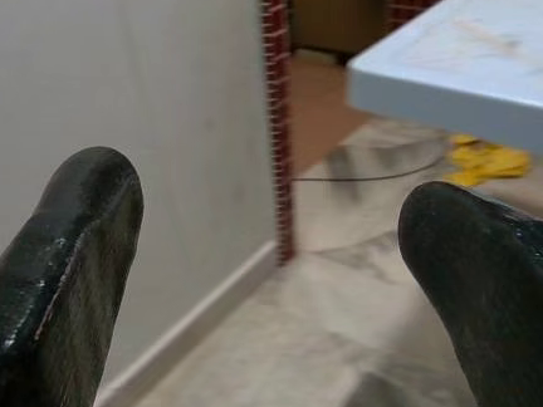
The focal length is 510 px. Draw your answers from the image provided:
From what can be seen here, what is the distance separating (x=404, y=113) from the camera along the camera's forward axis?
0.481 m

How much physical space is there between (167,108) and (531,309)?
0.847 m

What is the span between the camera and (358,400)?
3.369 feet

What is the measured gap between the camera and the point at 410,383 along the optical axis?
3.443ft

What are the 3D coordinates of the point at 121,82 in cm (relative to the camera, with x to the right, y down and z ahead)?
(-23.7, -19.0, 78.9)

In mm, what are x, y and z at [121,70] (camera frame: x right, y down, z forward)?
(-235, -207, 783)

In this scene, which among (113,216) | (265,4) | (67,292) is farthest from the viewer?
(265,4)

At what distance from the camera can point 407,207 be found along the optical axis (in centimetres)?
10.8

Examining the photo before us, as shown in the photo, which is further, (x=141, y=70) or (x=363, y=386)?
(x=363, y=386)

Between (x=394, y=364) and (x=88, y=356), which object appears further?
(x=394, y=364)

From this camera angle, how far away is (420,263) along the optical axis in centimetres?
10.4

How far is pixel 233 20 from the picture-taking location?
36.30 inches

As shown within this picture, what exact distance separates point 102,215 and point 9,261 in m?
0.017

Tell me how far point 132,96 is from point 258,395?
63.1cm

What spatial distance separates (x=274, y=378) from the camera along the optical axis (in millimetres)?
1078

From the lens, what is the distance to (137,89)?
0.814 metres

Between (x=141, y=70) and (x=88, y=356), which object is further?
(x=141, y=70)

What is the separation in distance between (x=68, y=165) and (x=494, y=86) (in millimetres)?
429

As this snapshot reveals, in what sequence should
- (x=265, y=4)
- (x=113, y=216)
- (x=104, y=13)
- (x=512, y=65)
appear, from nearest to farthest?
(x=113, y=216)
(x=512, y=65)
(x=104, y=13)
(x=265, y=4)

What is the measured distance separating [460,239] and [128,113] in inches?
31.00

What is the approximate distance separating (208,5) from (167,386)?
75.6 cm

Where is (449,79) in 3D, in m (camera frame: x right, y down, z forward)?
(0.158, -0.110, 0.460)

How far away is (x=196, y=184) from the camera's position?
38.82 inches
